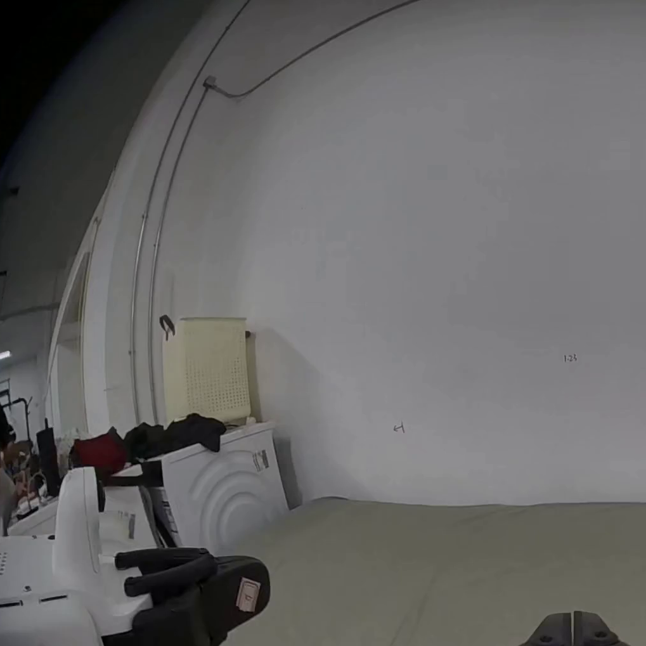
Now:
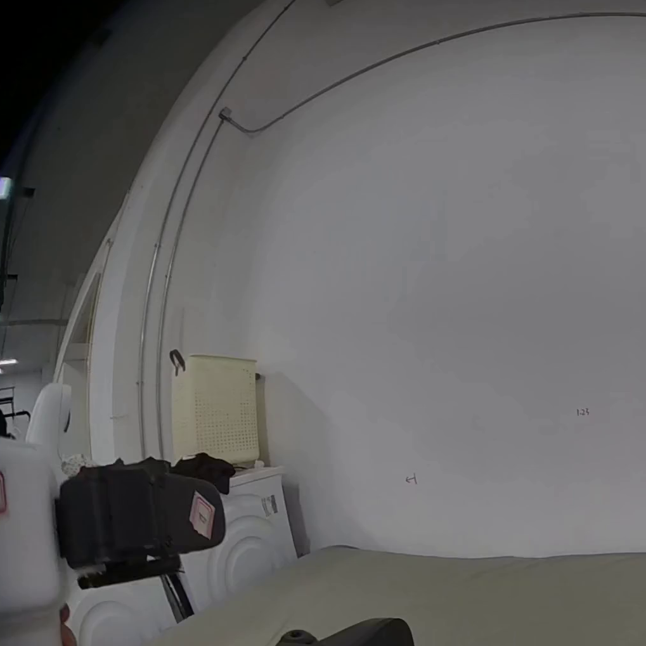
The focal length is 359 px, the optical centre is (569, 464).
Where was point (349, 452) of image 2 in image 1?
[338, 404]
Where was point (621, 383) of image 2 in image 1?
[610, 329]
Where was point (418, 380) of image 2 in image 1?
[405, 329]
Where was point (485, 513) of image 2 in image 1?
[472, 461]
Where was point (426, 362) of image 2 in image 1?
[413, 310]
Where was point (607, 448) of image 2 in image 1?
[594, 395]
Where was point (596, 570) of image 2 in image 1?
[580, 518]
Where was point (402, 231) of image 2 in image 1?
[389, 181]
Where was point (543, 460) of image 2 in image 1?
[530, 407]
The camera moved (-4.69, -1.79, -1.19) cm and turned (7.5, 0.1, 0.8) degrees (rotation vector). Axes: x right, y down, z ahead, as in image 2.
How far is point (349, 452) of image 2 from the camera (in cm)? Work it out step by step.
In image 1: (338, 404)
Lens distortion: too large to triangulate
Estimated depth ≈ 124.4 cm
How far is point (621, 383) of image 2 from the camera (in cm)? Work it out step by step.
In image 1: (610, 329)
Lens distortion: too large to triangulate
Estimated depth ≈ 112.1 cm
